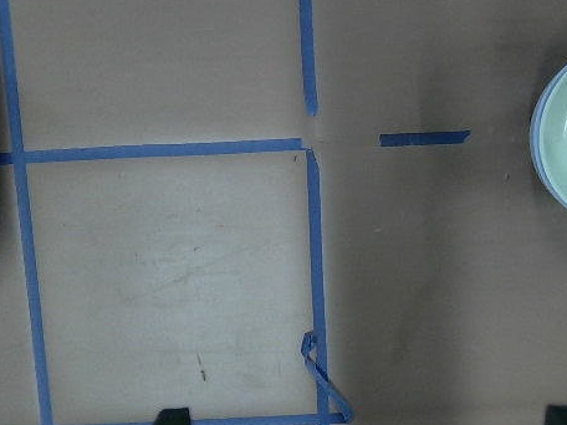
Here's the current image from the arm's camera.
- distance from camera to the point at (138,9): 46.4 centimeters.
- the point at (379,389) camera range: 49.6 centimeters.
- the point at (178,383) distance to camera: 50.7 centimeters.
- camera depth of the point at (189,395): 50.8 centimeters.
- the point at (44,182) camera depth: 48.9 centimeters.
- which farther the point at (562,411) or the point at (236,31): The point at (236,31).
